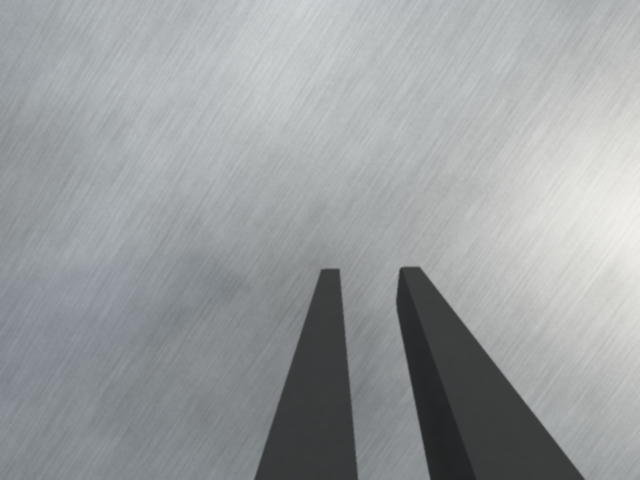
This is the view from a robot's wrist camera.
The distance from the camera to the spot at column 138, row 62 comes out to 111 mm.
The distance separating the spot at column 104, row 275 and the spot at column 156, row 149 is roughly 40 mm.
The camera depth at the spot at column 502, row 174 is 117 mm.
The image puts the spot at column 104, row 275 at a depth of 116 mm.
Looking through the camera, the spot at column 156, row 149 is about 113 mm away.
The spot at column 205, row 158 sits 114 mm from the camera.
